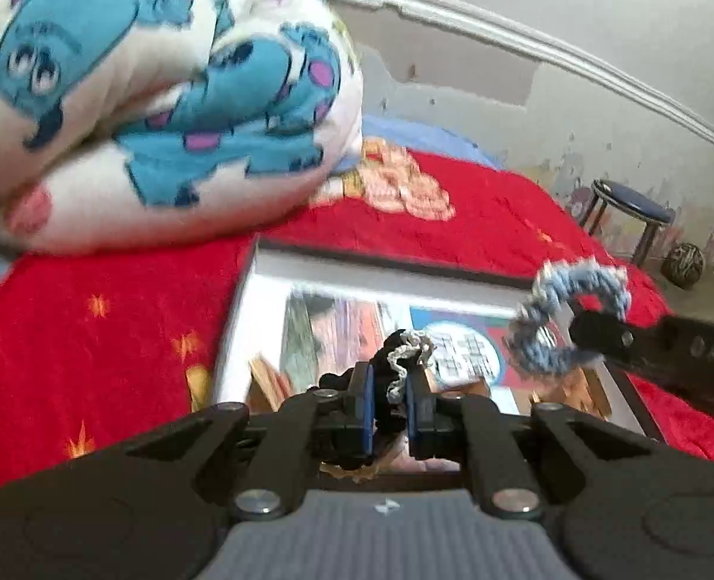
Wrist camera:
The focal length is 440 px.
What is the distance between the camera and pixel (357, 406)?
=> Approx. 0.105 m
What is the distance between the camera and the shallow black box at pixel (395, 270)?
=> Approx. 0.417 m
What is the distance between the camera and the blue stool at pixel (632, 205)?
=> Approx. 1.184 m
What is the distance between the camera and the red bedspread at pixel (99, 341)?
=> Approx. 0.289 m
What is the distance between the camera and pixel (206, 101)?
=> Approx. 0.390 m
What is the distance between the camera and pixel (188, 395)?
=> Approx. 0.282 m
